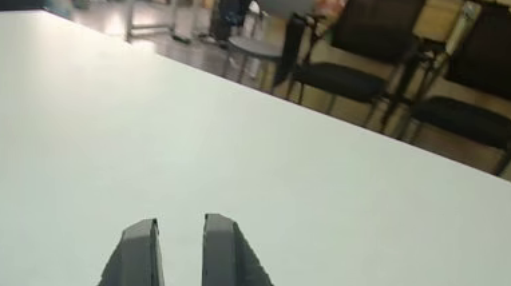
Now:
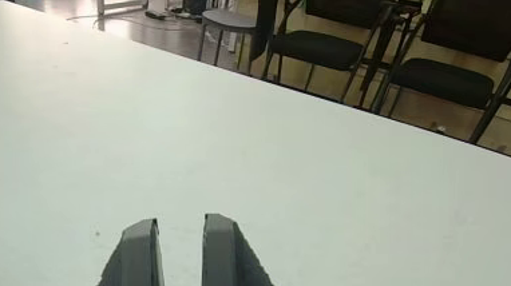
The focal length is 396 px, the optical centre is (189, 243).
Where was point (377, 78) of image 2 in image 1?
[398, 112]
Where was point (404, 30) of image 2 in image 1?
[428, 68]
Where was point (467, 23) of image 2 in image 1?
[491, 65]
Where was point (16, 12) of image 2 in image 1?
[51, 22]
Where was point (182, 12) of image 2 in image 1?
[208, 37]
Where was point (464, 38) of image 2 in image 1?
[487, 79]
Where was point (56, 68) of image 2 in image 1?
[87, 77]
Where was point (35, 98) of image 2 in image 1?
[65, 103]
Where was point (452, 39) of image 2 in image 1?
[475, 80]
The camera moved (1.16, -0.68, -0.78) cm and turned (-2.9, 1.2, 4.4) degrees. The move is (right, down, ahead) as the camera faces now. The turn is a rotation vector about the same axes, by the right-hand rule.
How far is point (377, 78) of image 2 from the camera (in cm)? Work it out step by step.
Same point in image 1: (398, 112)
Lens distortion: small
Without the rotation = (398, 112) rotated by (2.9, -1.2, -4.4) degrees = (380, 75)
Shift in x = 380 − 377 = 3 px, too small to triangulate
Depth ≈ 240.5 cm
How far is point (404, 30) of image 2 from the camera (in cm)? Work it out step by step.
Same point in image 1: (428, 68)
Lens distortion: small
Without the rotation = (428, 68) rotated by (2.9, -1.2, -4.4) degrees = (408, 28)
Shift in x = 408 − 404 = 4 px, too small to triangulate
Depth ≈ 222.0 cm
